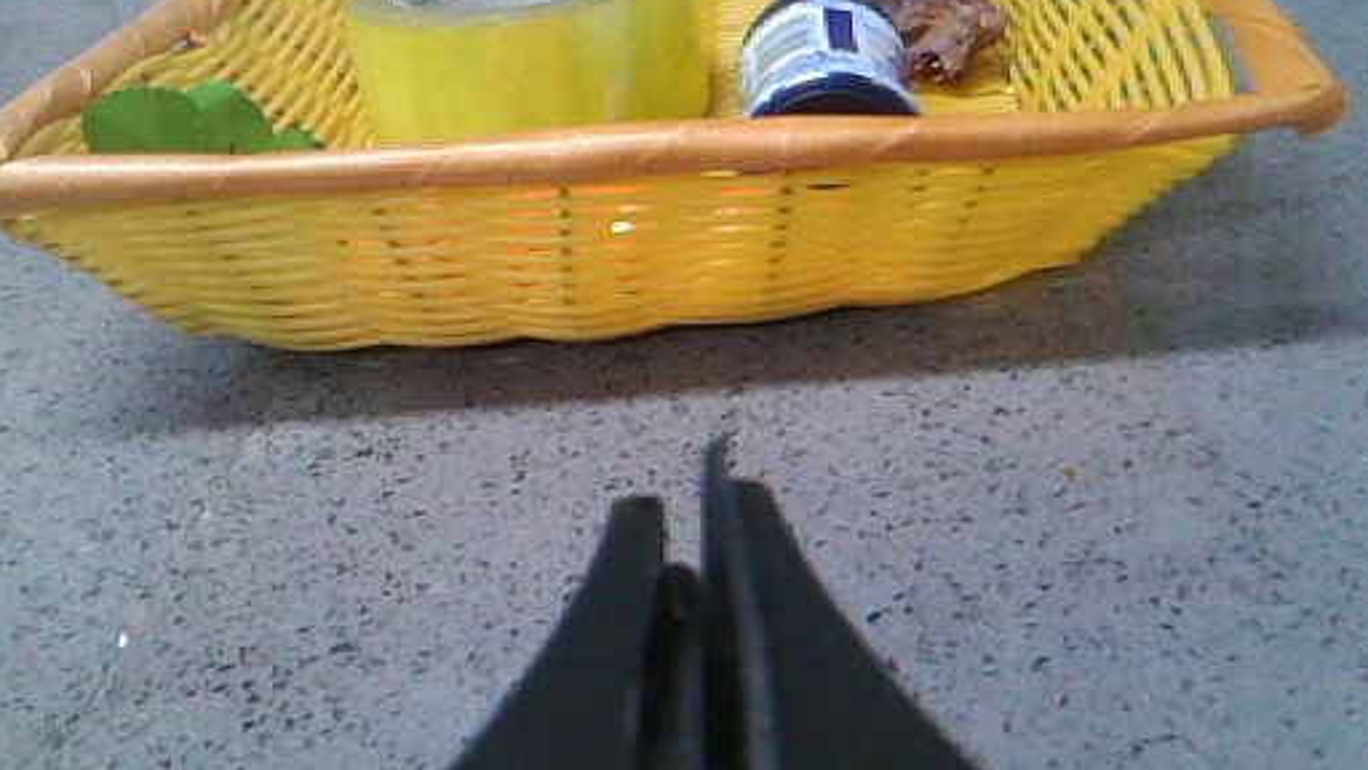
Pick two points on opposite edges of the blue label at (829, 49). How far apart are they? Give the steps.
Real size ≈ 4.4 cm
Edge pixels: (740, 51), (903, 48)
Size in pixels = √((903 − 740)² + (51 − 48)²) = 163 px
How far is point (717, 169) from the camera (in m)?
0.256
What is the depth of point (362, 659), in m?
0.229
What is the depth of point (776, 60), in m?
0.336
